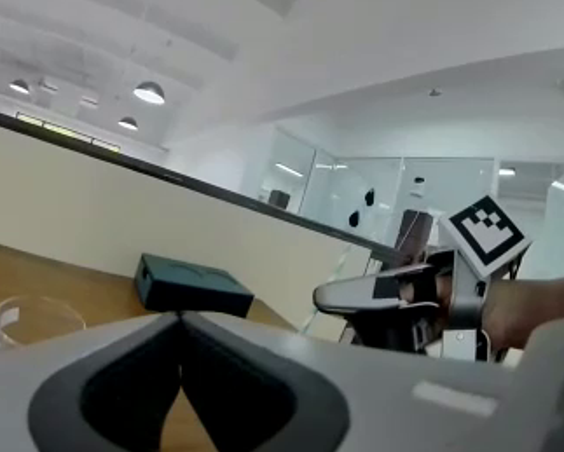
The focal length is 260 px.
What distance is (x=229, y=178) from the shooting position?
4.02 meters

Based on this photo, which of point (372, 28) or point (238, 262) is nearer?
point (238, 262)

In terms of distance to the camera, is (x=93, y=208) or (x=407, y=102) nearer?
(x=93, y=208)

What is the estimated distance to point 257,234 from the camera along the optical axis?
78.2cm

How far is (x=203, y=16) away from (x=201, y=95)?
6.279ft

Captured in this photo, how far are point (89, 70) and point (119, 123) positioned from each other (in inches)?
63.09

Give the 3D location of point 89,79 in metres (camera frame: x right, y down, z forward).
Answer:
(-3.911, -3.159, 4.022)

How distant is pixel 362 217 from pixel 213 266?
402.1 cm

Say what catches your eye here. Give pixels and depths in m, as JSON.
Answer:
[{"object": "box", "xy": [192, 285], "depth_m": 0.516}, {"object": "cup", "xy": [32, 318], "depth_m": 0.168}]

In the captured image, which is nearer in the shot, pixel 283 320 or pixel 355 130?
pixel 283 320

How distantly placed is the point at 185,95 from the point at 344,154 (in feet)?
10.84

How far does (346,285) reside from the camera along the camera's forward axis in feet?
0.83

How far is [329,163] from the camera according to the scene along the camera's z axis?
4871mm

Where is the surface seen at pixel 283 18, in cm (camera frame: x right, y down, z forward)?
(22.0, -278.1, 304.8)

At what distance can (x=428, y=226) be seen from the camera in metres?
1.69

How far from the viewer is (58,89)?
3898 mm

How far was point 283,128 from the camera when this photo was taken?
4273 millimetres

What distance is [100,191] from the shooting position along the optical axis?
0.48m
